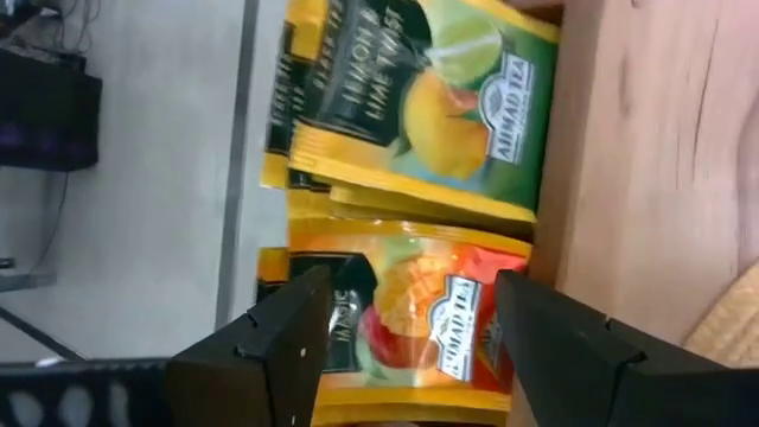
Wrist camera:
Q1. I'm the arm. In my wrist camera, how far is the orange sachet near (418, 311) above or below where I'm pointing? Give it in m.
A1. Should be 0.017 meters down.

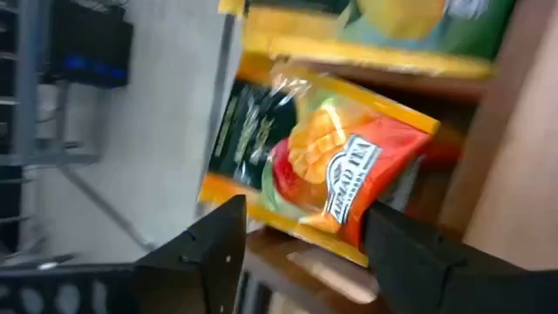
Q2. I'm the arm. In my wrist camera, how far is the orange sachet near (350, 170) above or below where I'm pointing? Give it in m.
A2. Should be 0.016 meters up.

